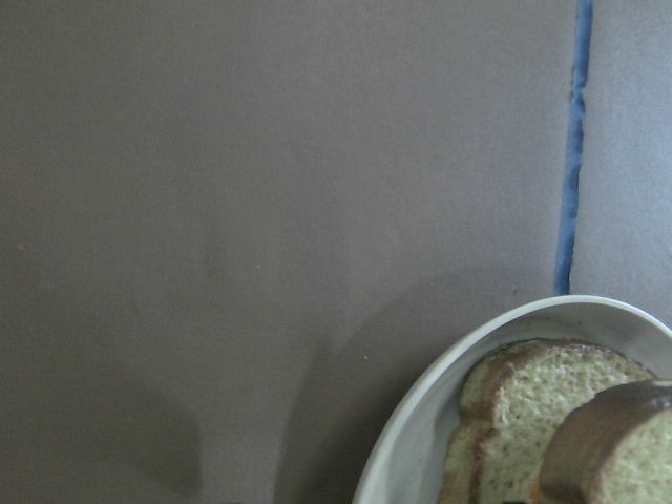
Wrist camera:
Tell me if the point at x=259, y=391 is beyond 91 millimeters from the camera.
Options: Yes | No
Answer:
Yes
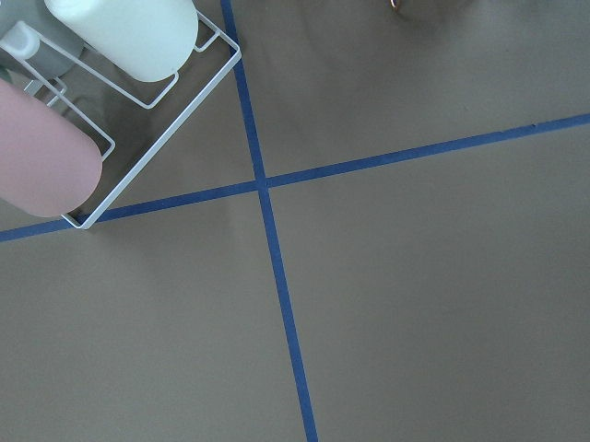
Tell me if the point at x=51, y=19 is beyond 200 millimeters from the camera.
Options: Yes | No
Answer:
Yes
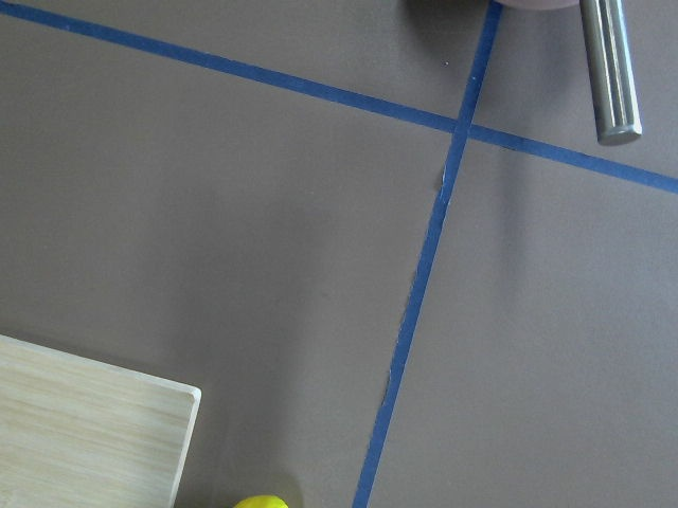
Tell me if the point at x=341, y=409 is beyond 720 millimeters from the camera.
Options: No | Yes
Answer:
No
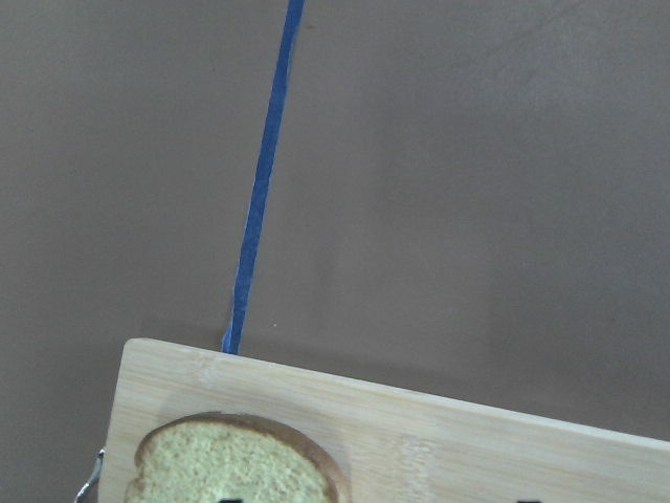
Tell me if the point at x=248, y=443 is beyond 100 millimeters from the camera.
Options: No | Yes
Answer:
Yes
